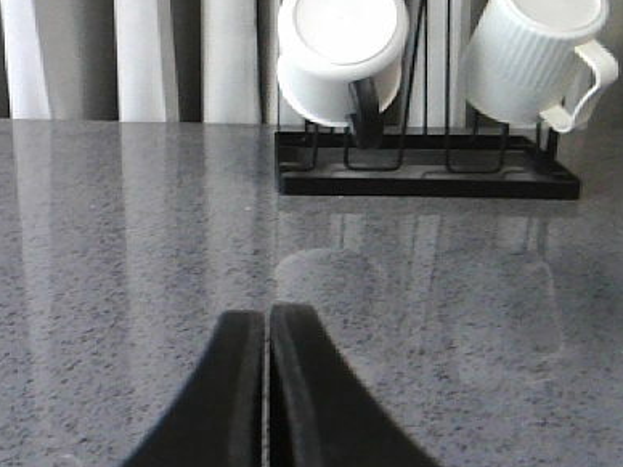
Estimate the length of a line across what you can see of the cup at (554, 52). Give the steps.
Real span ≈ 9.7 cm
Opposite edges: (480, 18), (613, 80)
Apparent span = √((613 - 480)² + (80 - 18)²) = 147 px
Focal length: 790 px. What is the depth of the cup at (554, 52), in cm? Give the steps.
Distance from the camera = focal length × real span / apparent span = 790 × 9.7 / 147 = 52.1 cm
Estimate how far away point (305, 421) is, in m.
0.082
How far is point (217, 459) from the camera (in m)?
0.075
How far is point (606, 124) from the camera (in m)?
0.814
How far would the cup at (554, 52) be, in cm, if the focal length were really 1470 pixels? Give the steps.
Distance from the camera = focal length × real span / apparent span = 1470 × 9.7 / 147 = 97.0 cm
